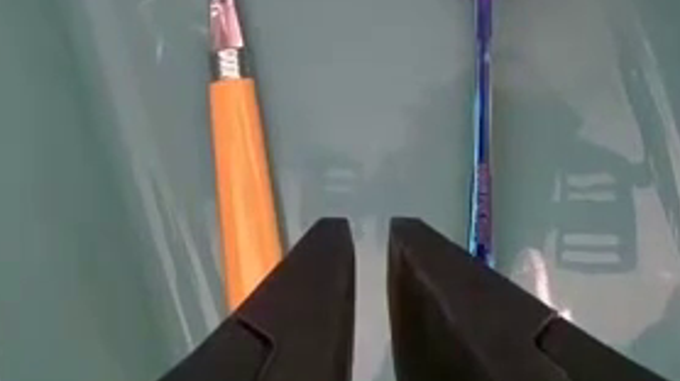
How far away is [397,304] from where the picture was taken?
0.327 ft

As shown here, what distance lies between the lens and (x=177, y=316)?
23.0 centimetres

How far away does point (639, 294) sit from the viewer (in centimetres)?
21.4

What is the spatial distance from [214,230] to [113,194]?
3.0 cm

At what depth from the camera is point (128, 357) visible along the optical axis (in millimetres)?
208

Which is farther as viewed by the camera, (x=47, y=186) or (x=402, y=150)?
(x=402, y=150)

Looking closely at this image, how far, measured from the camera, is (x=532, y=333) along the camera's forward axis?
2.89 inches

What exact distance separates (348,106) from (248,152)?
31mm

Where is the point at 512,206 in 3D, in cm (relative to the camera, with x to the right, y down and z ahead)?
(4.6, 0.4, 21.7)

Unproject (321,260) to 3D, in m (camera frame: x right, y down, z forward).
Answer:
(-0.002, 0.008, 0.091)

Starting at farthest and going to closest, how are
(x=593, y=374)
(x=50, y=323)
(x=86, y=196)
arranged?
(x=86, y=196)
(x=50, y=323)
(x=593, y=374)

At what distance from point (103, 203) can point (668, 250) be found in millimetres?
152

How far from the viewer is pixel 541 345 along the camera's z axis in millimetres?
71

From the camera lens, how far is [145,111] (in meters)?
0.23

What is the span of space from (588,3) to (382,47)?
0.06 m

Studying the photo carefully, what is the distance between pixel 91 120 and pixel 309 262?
0.15 meters

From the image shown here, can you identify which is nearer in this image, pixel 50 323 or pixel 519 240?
pixel 50 323

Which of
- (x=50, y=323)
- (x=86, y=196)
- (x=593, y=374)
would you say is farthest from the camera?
(x=86, y=196)

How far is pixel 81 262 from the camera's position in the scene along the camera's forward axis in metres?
0.20

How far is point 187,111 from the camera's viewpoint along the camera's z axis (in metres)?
0.23

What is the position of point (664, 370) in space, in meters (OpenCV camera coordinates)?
(0.084, 0.046, 0.214)

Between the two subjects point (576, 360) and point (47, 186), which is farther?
point (47, 186)

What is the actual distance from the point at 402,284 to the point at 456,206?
4.89 inches
